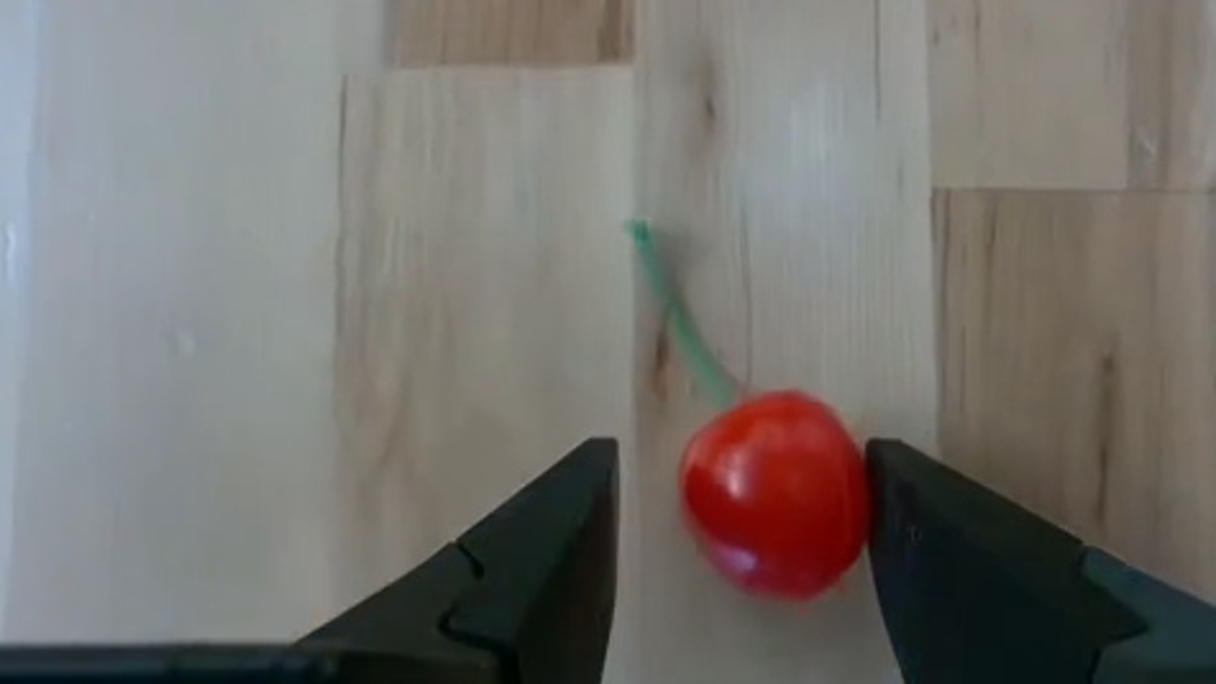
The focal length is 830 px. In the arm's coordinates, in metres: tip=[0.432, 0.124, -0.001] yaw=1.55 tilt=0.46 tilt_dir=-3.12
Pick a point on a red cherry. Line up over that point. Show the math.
Red cherry: at (771, 493)
Where the gripper would land: (758, 482)
Error right in the picture ≈ 0.001 m
Error up in the picture ≈ -0.001 m
Picture right, in the arm's axes = (cos(yaw), sin(yaw)) = (cos(1.55), sin(1.55)) = (0.021, 1.000)
Picture up, in the arm's axes = (-sin(yaw), cos(yaw)) = (-1.000, 0.021)
Move = error right × picture right + error up × picture up = 0.001 × (0.021, 1.000) + (-0.001) × (-1.000, 0.021) = (0.001, 0.001) m
Target = tip + move = (0.432, 0.124) + (0.001, 0.001) = (0.433, 0.125) m
Distance to move = √(0.001² + 0.001²) = 0.001 m
Lined up before the move (within 0.02 m)? 0.001 < 0.02, so yes
